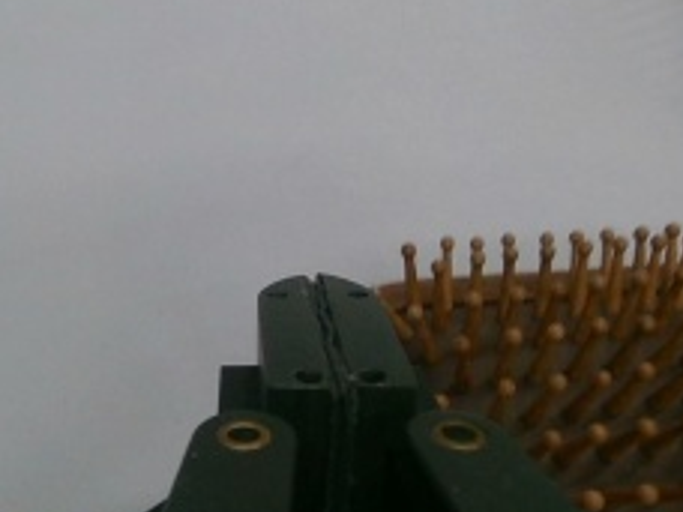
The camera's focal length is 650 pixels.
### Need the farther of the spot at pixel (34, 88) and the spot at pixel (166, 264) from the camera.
The spot at pixel (34, 88) is farther.

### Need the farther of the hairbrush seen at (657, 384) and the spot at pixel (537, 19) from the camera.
The spot at pixel (537, 19) is farther.

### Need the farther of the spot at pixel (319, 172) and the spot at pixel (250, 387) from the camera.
The spot at pixel (319, 172) is farther.

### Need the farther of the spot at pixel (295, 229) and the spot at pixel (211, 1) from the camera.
The spot at pixel (211, 1) is farther.

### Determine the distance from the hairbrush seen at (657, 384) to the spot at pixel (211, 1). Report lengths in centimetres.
Straight line: 19.6 cm.

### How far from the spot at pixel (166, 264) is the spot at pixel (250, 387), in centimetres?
8.8 cm

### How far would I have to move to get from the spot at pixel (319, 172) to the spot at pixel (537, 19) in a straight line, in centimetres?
Approximately 11.7 cm.

